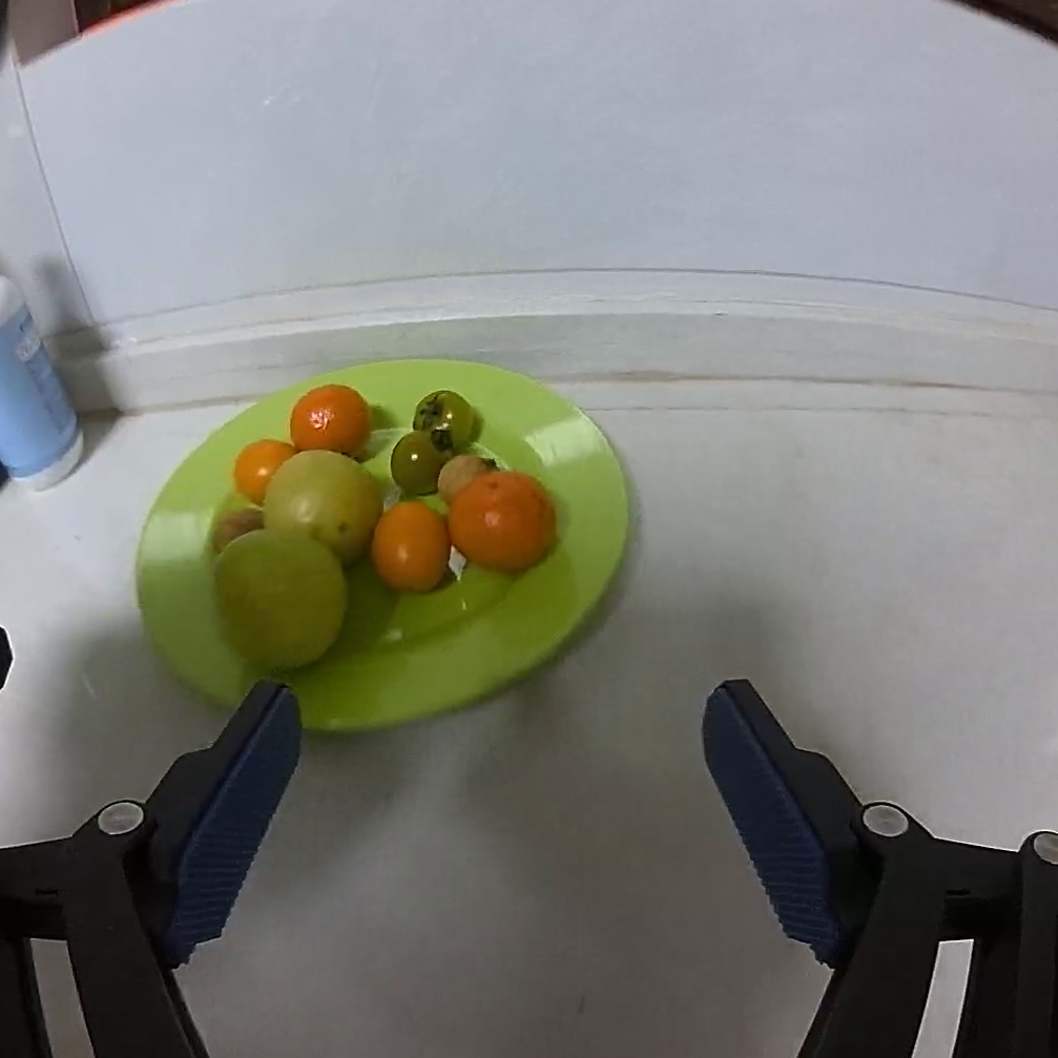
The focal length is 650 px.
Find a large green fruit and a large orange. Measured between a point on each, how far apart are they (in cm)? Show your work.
Large green fruit: at (279, 589), depth ≈ 20.6 cm
Large orange: at (501, 518), depth ≈ 24.2 cm
Offset across the image ≈ 7.7 cm
Depth offset = 24.2 - 20.6 = 3.6 cm
Straight-line distance = √(offset across the image² + depth offset²) = √(7.7² + 3.6²) = 8.5 cm
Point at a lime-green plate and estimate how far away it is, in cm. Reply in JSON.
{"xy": [408, 656], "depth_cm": 22.8}
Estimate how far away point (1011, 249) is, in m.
0.298
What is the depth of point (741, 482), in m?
0.302
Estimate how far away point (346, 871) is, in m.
0.182
